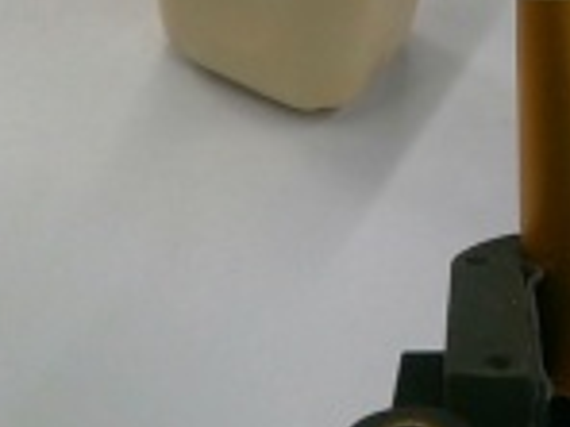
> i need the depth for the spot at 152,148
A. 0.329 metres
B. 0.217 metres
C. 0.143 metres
A
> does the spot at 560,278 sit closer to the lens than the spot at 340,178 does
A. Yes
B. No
A
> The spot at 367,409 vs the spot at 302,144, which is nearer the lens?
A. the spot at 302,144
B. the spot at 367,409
B
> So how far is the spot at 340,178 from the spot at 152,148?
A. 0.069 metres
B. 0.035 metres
A
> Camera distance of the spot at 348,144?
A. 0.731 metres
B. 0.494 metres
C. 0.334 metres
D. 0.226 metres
C
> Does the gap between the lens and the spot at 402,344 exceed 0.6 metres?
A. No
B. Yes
A
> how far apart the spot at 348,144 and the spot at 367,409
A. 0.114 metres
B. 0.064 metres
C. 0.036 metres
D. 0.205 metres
A
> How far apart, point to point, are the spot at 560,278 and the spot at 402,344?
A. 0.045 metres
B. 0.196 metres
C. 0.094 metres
B
